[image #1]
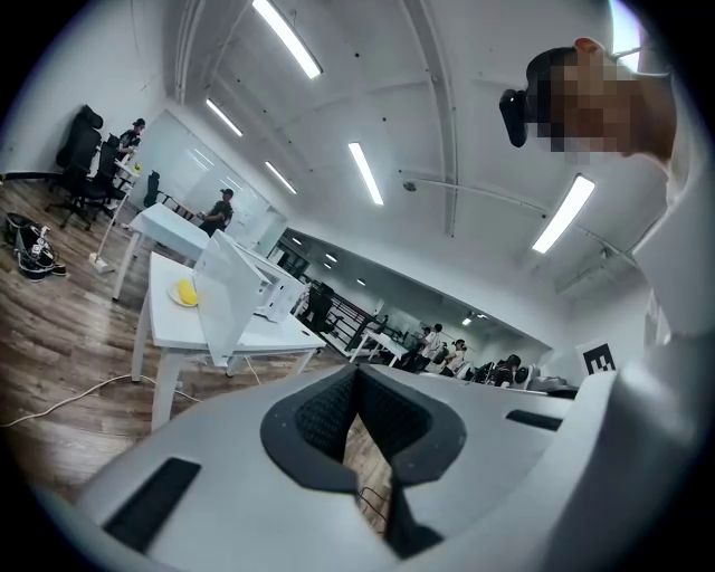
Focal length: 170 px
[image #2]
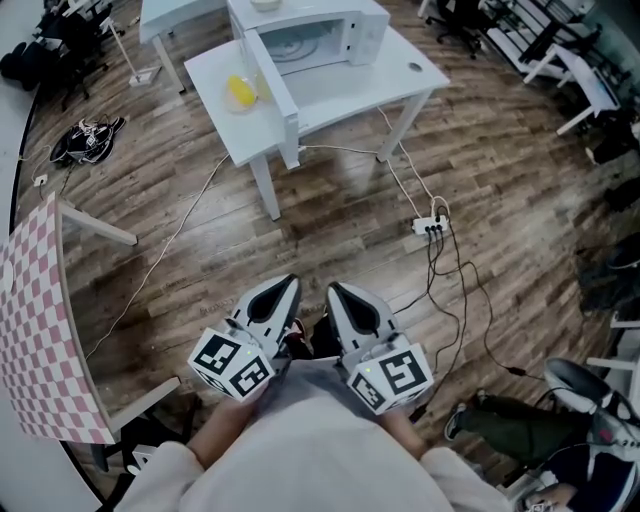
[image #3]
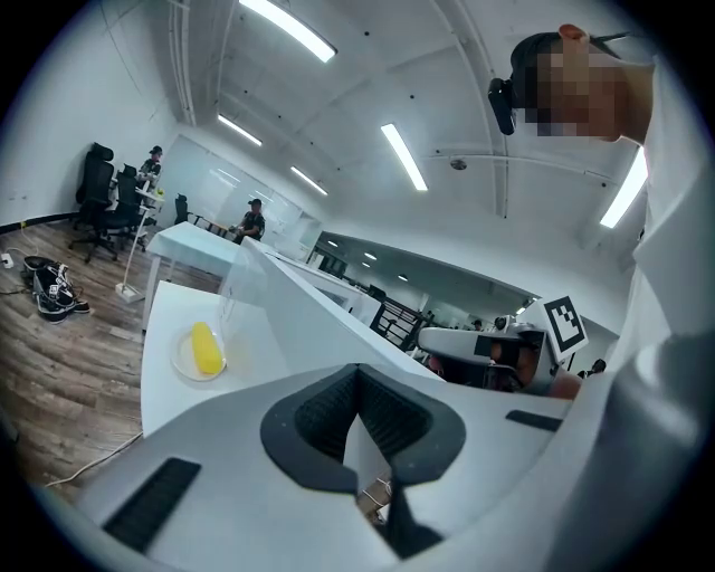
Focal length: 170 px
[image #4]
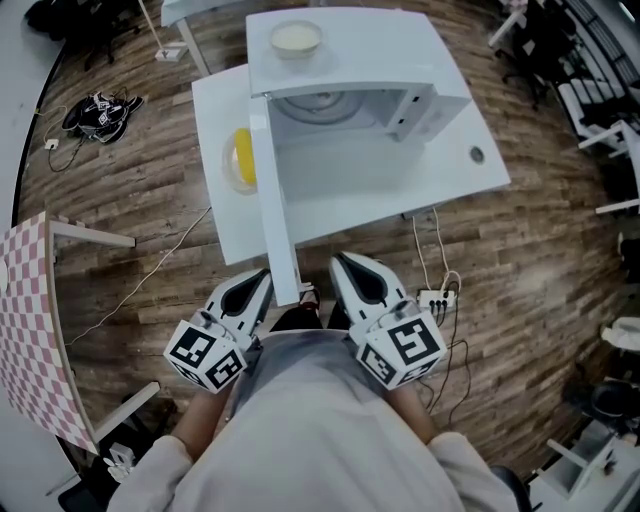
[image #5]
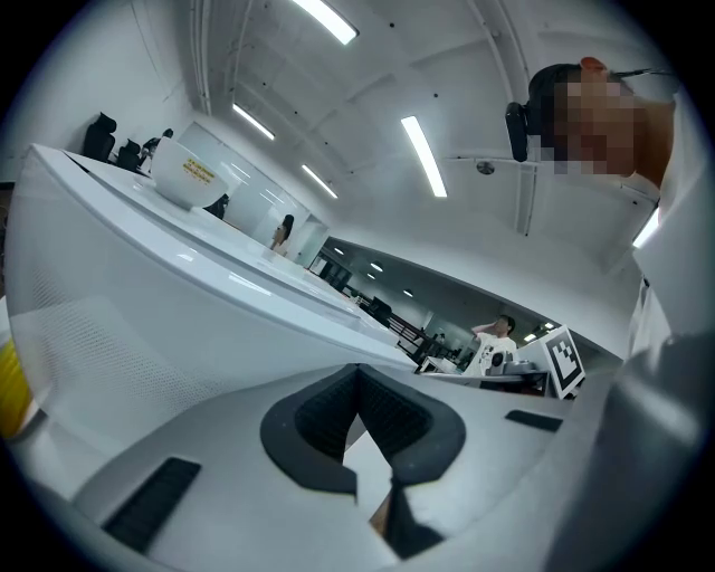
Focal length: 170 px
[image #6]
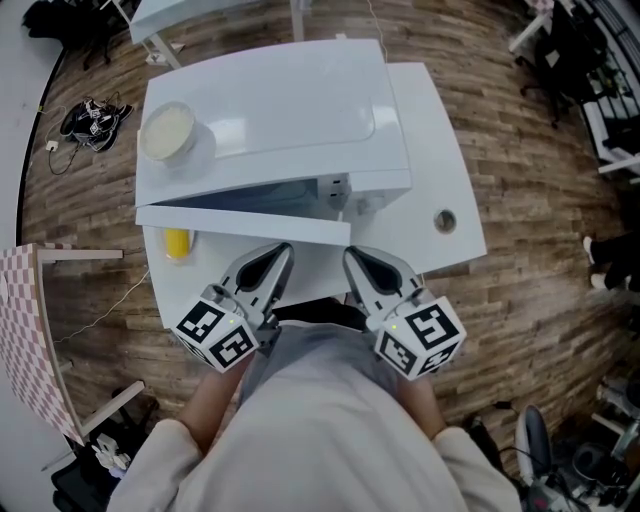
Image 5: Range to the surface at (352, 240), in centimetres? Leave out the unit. 466
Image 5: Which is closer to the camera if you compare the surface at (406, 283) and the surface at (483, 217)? surface at (483, 217)
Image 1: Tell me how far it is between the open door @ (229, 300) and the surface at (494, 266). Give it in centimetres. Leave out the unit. 409
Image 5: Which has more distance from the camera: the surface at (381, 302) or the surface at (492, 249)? surface at (492, 249)
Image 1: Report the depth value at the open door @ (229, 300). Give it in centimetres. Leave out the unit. 37
